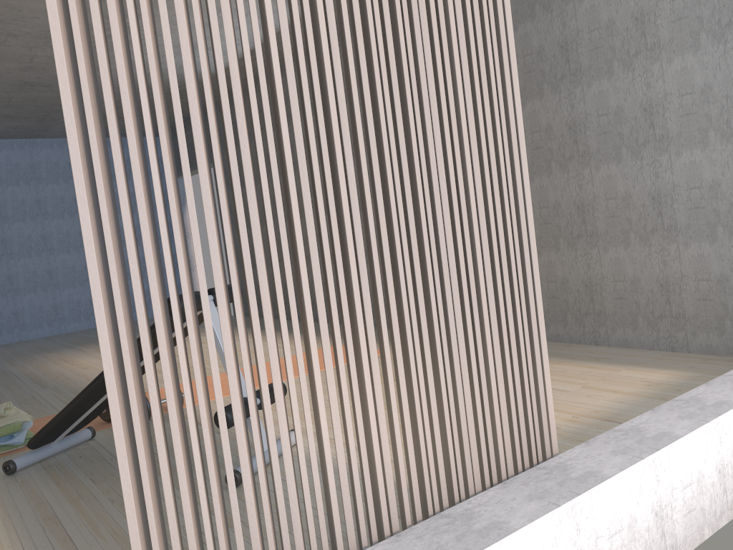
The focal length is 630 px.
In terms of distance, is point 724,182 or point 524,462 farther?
point 724,182

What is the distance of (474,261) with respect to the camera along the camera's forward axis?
156 centimetres

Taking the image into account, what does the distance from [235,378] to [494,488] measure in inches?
28.5

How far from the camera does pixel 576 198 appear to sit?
4.01 meters

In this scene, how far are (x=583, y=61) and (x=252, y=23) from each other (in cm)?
315

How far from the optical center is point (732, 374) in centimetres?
218

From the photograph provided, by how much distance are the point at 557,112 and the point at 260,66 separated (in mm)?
3224

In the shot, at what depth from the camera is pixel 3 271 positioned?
8631 mm

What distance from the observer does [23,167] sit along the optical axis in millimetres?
8799

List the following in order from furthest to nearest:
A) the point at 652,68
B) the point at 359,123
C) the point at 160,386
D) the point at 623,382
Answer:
the point at 160,386 → the point at 652,68 → the point at 623,382 → the point at 359,123

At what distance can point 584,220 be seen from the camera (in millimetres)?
3987

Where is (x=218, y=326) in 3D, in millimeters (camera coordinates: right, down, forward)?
(-618, 217, 2654)

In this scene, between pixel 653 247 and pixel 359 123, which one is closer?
pixel 359 123

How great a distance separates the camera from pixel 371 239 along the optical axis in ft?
4.45

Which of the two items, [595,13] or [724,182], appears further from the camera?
[595,13]

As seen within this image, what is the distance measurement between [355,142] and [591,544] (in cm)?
105

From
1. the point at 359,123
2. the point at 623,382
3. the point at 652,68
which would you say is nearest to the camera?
the point at 359,123

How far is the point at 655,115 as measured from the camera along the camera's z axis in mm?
3529

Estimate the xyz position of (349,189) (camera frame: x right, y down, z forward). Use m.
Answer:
(-0.04, -0.18, 1.33)

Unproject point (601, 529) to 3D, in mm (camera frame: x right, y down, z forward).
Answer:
(543, 588, 1467)

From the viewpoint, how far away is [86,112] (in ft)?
3.37

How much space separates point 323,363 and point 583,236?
1977 millimetres

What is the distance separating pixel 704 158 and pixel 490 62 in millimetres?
2307
